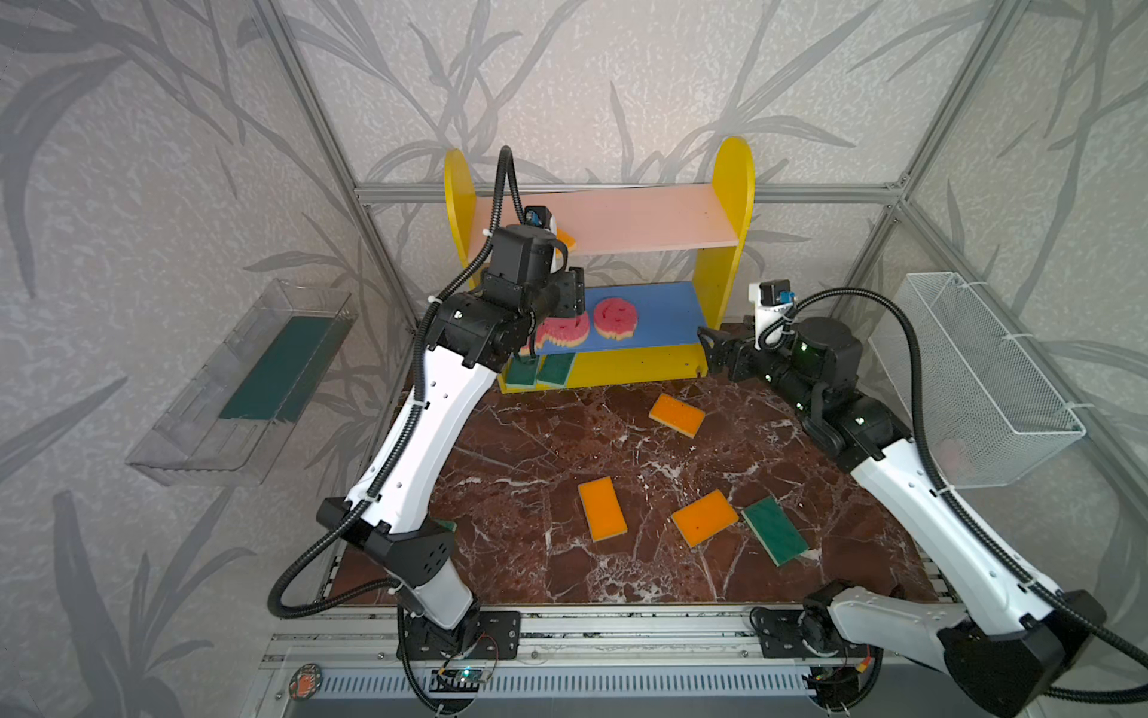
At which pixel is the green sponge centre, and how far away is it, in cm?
(555, 373), 109.5 cm
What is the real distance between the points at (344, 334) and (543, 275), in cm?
47.7
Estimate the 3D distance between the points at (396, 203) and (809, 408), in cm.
95.5
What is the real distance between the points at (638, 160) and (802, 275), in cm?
54.6
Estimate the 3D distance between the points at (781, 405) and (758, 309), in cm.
55.1
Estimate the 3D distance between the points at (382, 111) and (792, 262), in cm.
98.8
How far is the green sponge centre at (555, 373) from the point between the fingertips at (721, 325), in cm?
50.8
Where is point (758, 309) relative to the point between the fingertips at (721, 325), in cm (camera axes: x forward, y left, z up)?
-10.9, -2.0, 1.3
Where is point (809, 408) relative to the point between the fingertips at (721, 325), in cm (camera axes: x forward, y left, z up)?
-16.1, -6.5, -11.6
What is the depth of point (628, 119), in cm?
87.7
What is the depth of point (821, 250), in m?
1.11
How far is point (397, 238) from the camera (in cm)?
106.9
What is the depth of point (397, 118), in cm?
85.9
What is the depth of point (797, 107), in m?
0.86
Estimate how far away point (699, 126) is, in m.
0.89
